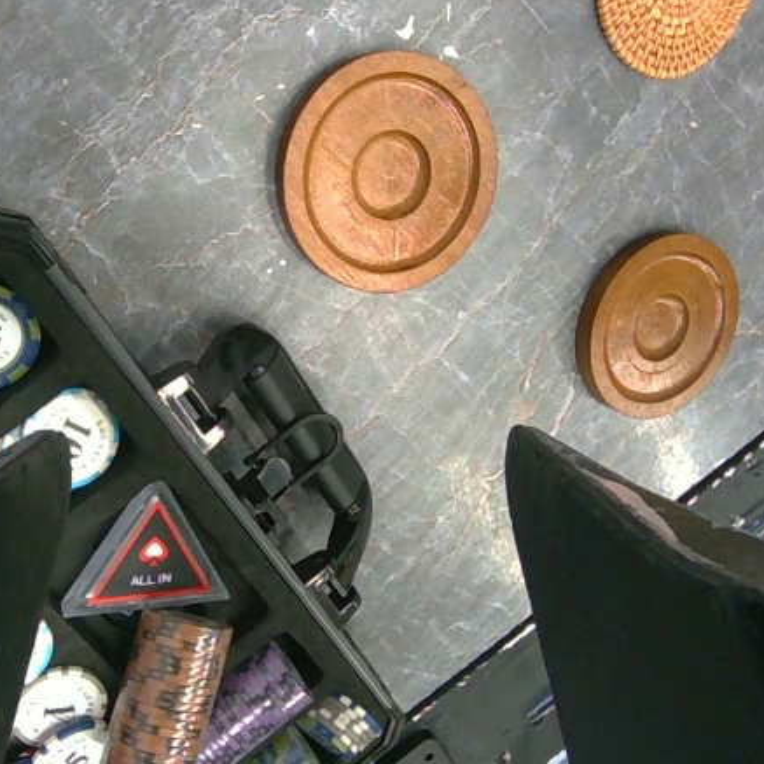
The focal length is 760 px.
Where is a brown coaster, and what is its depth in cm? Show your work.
Pixel: (392, 144)
Endpoints: (388, 53), (388, 291)
Size in the image = 291 - 53 = 238 px
Physical size ~ 10.7 cm
Distance = focal length * physical size / size in the image = 760 * 10.7 / 238 = 34.2 cm
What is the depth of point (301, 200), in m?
0.34
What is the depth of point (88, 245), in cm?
32.0
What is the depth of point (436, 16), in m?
0.34
